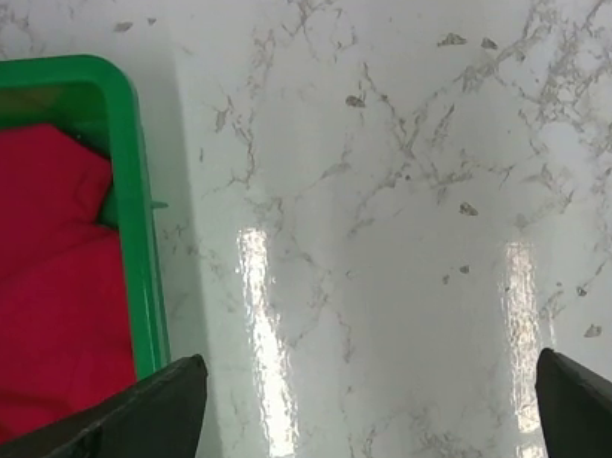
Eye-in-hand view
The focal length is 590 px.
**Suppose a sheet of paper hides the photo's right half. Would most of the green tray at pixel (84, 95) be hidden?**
no

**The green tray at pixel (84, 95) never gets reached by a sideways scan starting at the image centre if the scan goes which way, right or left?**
right

